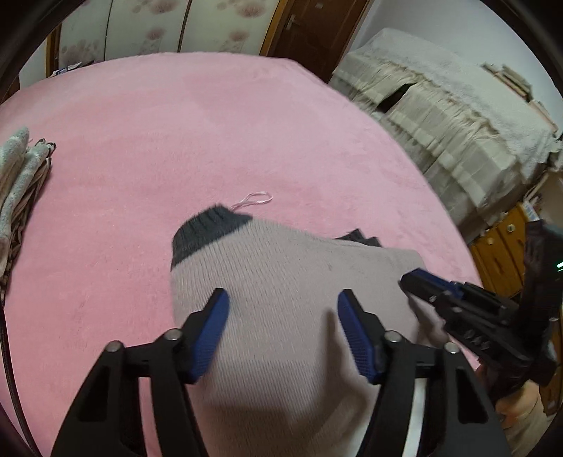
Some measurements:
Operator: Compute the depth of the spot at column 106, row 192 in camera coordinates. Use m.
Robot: About 0.208 m.
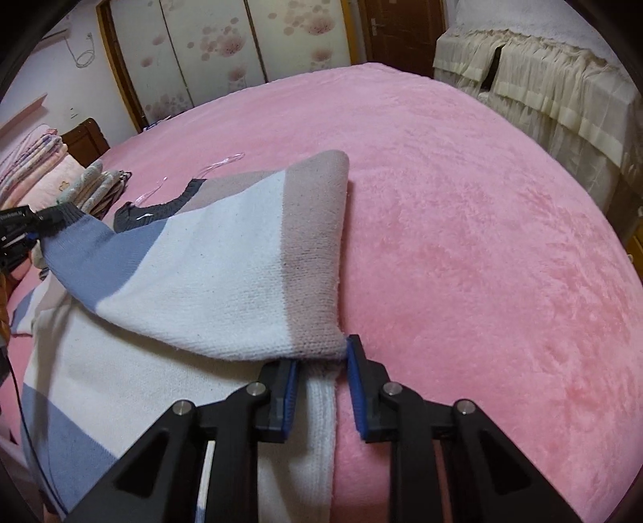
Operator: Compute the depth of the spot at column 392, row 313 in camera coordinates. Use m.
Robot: About 0.128 m.
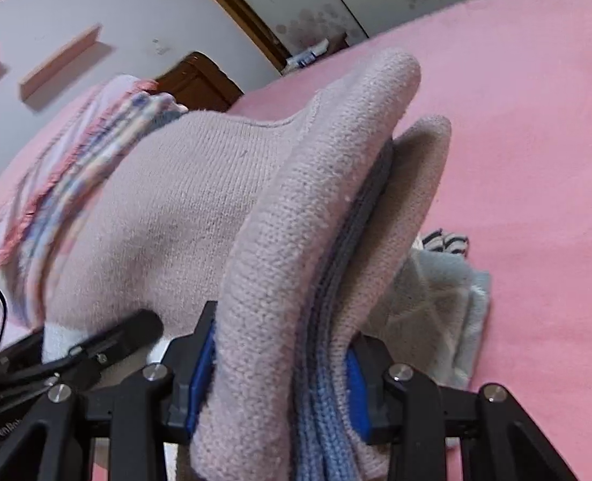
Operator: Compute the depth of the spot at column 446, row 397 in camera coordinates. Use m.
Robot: About 0.072 m.
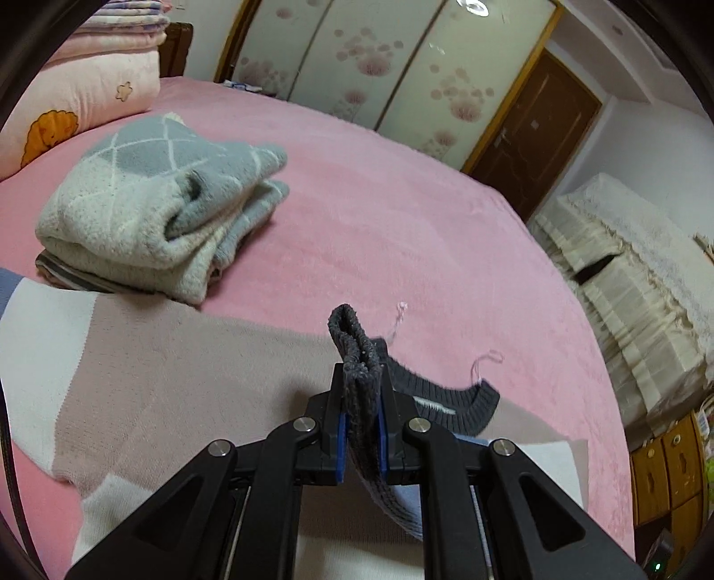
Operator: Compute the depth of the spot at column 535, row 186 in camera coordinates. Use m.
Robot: About 2.233 m.
